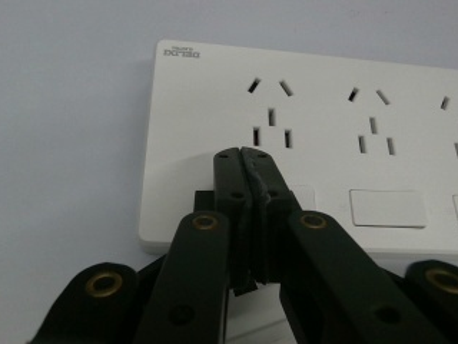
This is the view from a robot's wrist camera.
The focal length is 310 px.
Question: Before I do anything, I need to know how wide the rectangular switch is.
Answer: 14 mm

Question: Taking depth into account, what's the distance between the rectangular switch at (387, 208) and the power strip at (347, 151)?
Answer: 26 mm

